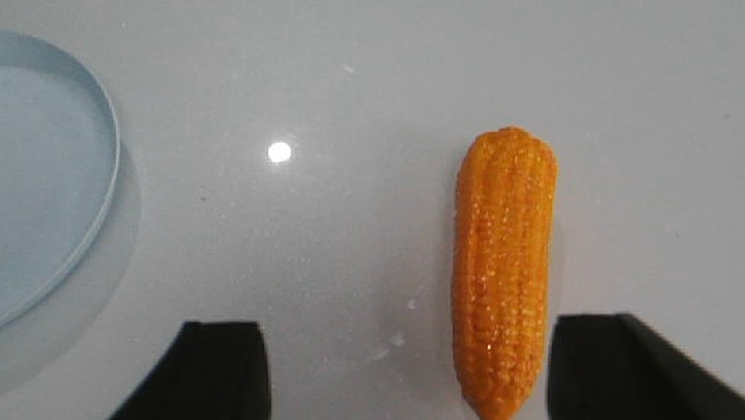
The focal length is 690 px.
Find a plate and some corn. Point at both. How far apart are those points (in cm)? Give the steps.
Plate: at (35, 136), depth ≈ 36.4 cm
Corn: at (510, 170), depth ≈ 31.1 cm
Difference across the image ≈ 24.2 cm
Depth difference = 36.4 - 31.1 = 5.3 cm
Total distance = √(difference across the image² + depth difference²) = √(24.2² + 5.3²) = 24.8 cm
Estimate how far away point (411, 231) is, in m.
0.34
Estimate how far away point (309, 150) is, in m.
0.36
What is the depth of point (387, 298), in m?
0.33
